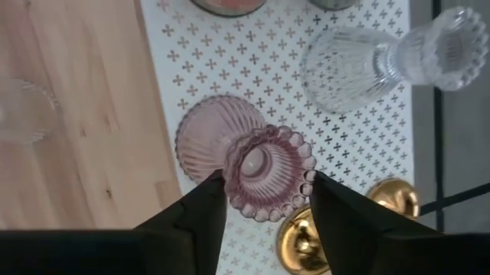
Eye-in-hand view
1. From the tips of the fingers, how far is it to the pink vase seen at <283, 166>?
My estimate: 0.015 m.
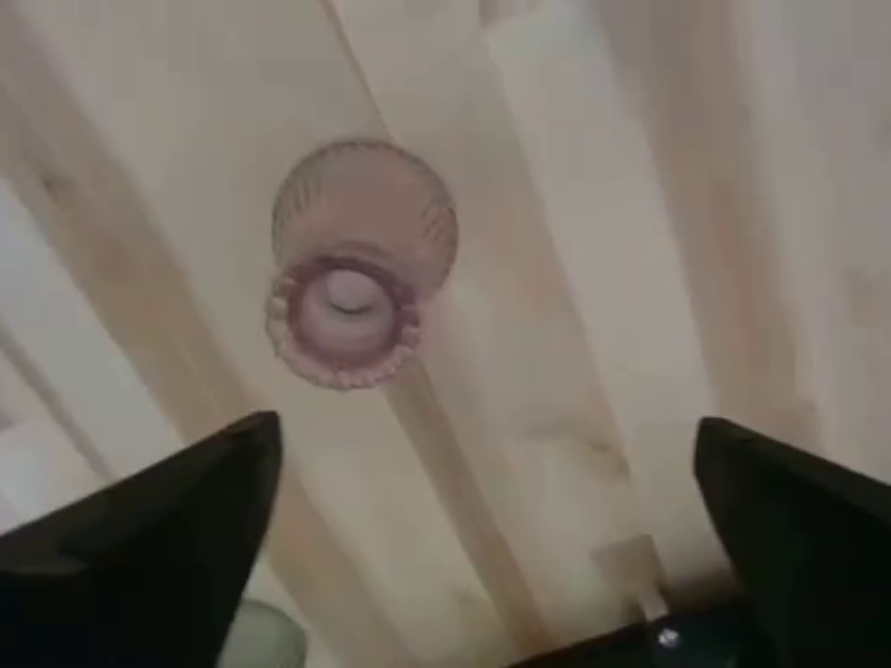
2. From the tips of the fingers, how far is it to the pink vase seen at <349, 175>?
My estimate: 0.136 m.
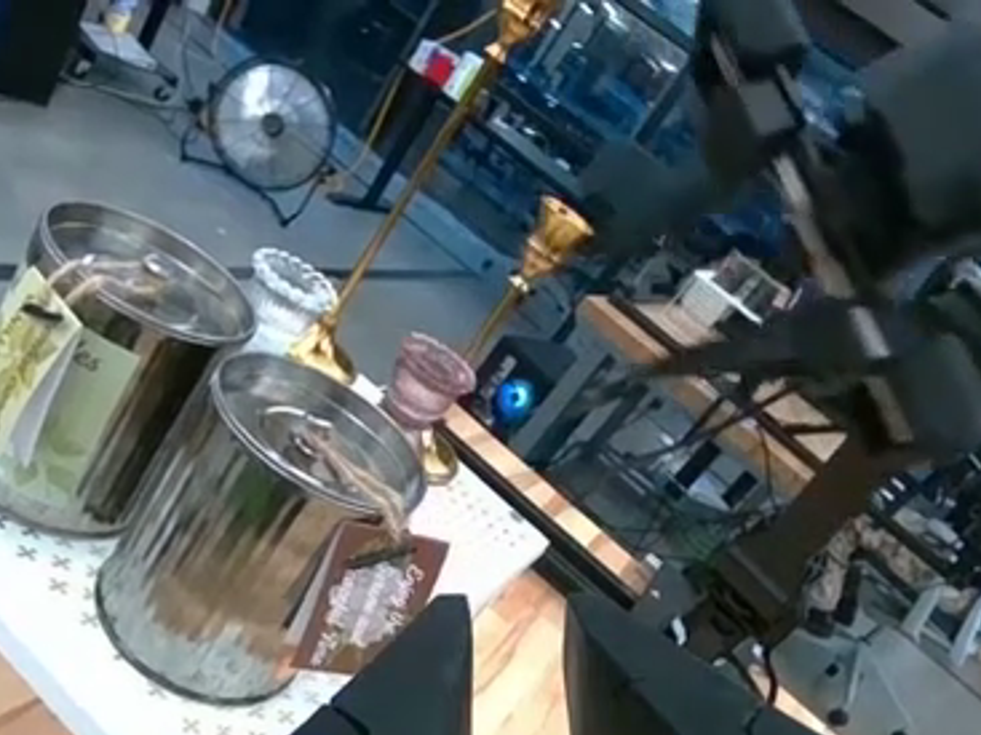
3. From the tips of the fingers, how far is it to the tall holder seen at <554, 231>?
My estimate: 0.369 m.
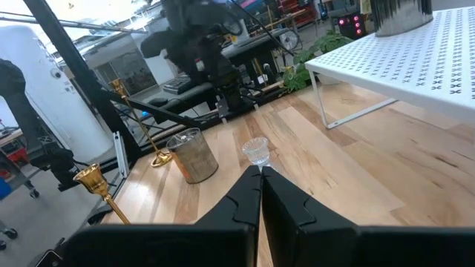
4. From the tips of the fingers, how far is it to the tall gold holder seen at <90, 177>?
My estimate: 0.269 m.
